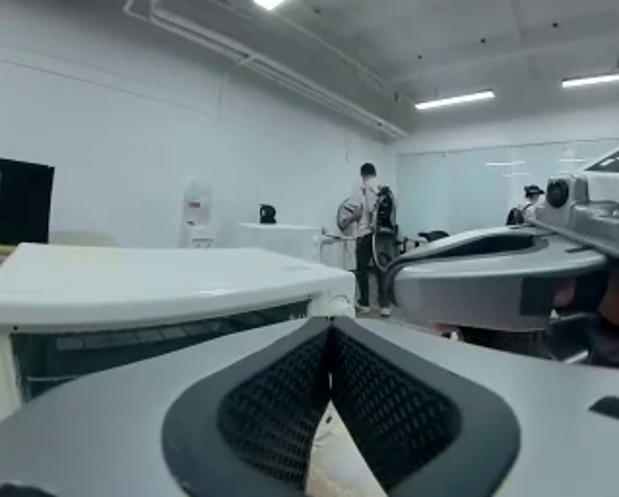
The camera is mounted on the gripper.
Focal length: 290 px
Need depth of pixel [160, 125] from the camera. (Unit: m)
approx. 2.59 m
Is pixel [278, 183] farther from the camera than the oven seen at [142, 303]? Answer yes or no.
yes
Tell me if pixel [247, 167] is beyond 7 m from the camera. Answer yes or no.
no
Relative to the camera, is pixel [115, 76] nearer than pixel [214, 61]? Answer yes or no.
yes
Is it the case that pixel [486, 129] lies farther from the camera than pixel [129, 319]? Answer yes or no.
yes
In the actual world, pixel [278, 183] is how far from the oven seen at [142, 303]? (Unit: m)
approx. 3.58 m
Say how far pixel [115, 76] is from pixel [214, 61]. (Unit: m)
approx. 1.13 m
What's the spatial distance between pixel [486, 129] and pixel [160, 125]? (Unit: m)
approx. 4.88 m
